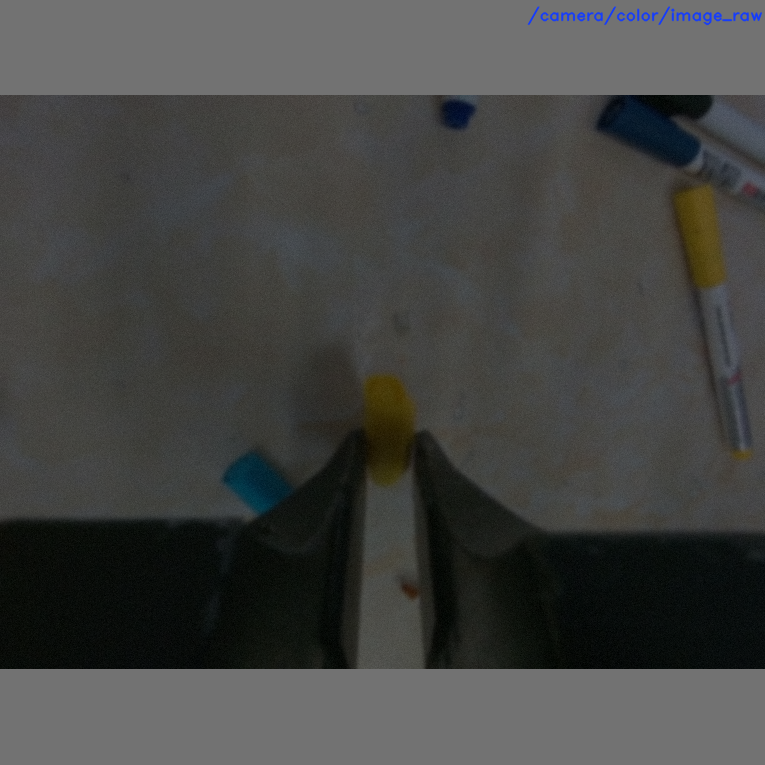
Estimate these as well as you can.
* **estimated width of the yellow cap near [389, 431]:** 1.4 cm
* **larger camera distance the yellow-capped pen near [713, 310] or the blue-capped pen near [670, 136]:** the yellow-capped pen
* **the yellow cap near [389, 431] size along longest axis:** 3.4 cm
